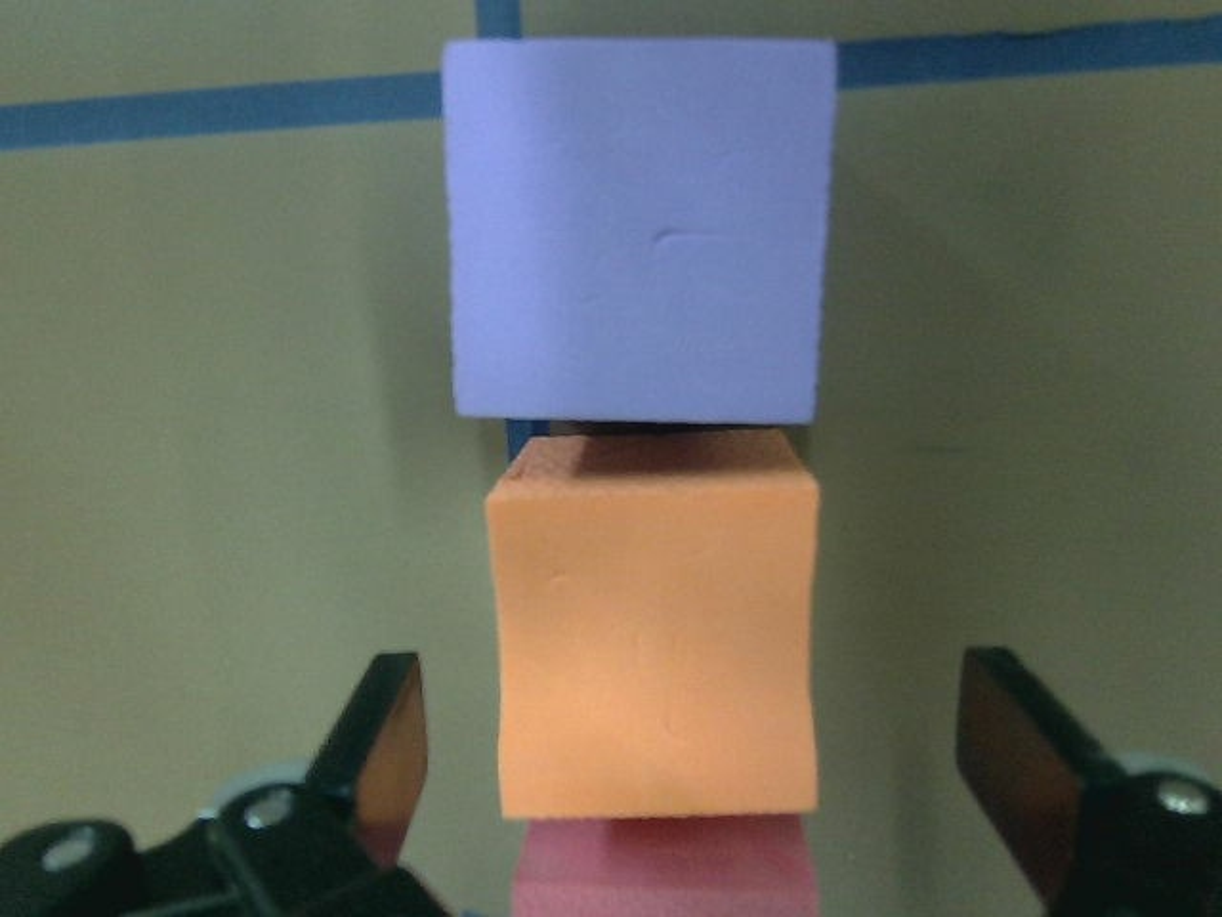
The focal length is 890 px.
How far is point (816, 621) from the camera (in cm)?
21.7
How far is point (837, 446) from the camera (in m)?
0.208
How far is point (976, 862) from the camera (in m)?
0.228
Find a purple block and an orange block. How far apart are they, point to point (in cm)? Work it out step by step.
Purple block: pixel (642, 230), depth ≈ 13.9 cm
Orange block: pixel (652, 631), depth ≈ 15.6 cm
Difference in the image plane ≈ 6.6 cm
Depth difference = 15.6 - 13.9 = 1.7 cm
Straight-line distance = sqrt(difference in the image plane^2 + depth difference^2) = sqrt(6.6^2 + 1.7^2) = 6.8 cm
